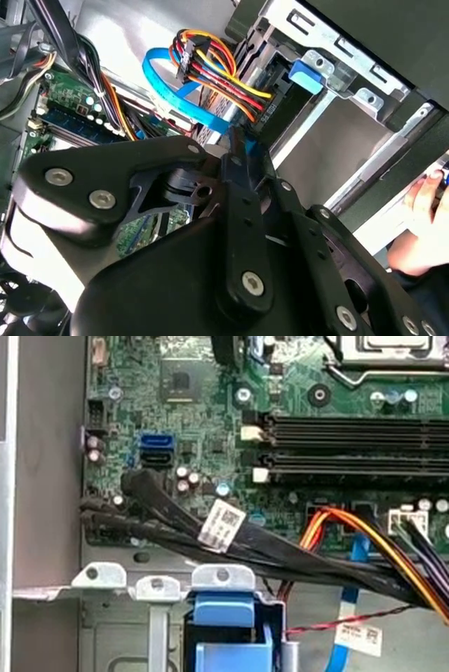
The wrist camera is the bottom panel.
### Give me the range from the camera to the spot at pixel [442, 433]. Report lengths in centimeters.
29.8 cm

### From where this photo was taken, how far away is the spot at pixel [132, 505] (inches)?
11.6 in

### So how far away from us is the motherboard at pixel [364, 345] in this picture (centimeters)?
30.8 cm

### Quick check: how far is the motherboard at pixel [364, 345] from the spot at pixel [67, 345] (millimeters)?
146 mm

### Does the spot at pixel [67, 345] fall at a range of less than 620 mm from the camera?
Yes

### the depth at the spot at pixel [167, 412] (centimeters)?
30.9 cm

